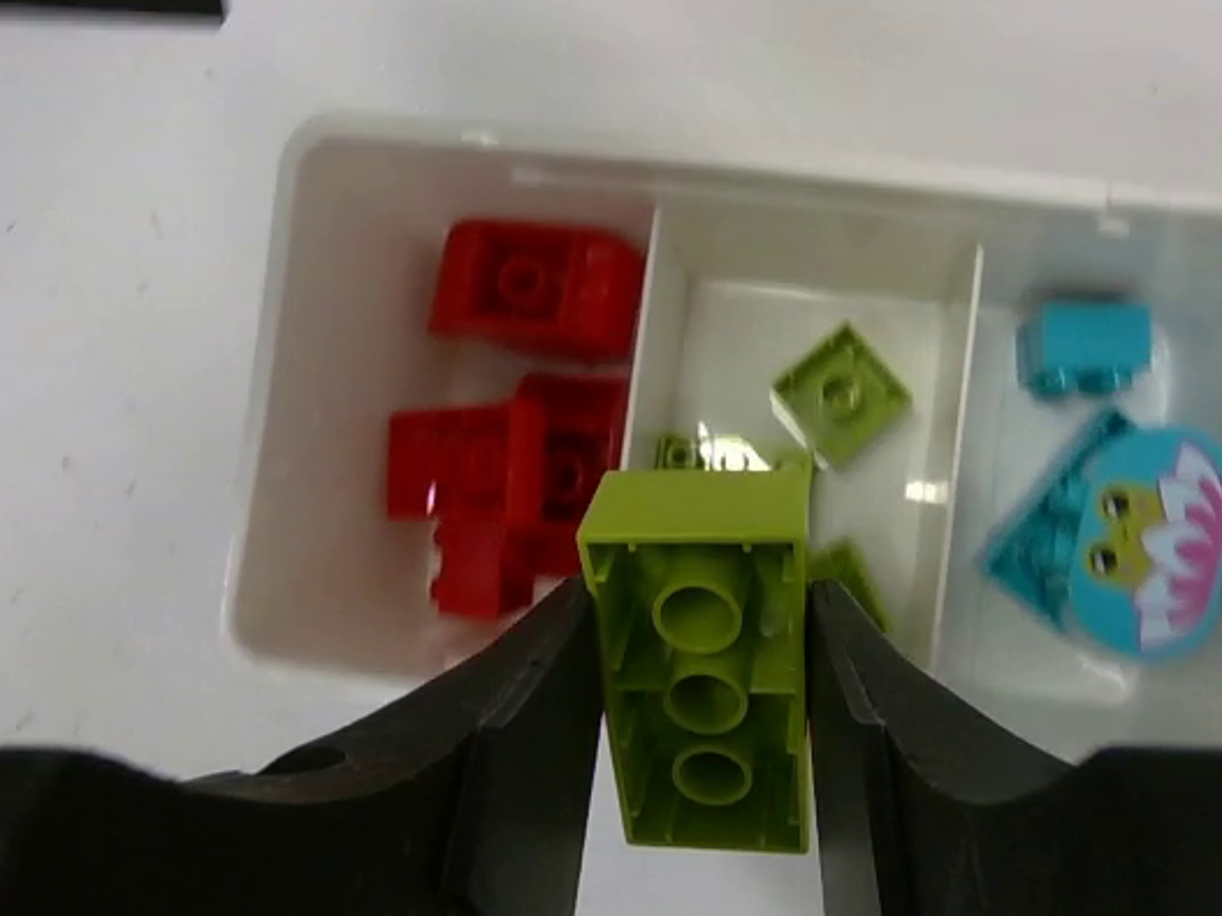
What's the distance to the lime green brick at (706, 694) from the camera position (m)? Use a full sentence.
Answer:
The depth of the lime green brick at (706, 694) is 0.141 metres.
With the gripper opened to 0.02 metres, will the teal brick at (1086, 344) fit between the fingers?
Answer:
no
Need to know the nearer one: the three-compartment container or the teal brick at (1086, 344). Use a full sentence.
Answer:
Between the three-compartment container and the teal brick at (1086, 344), the one closer to the camera is the three-compartment container.
What's the length of the vector from the teal brick at (1086, 344) to the lime green brick at (706, 694) (m)? Use a full sentence.
Answer:
The real-world distance between the teal brick at (1086, 344) and the lime green brick at (706, 694) is approximately 0.179 metres.
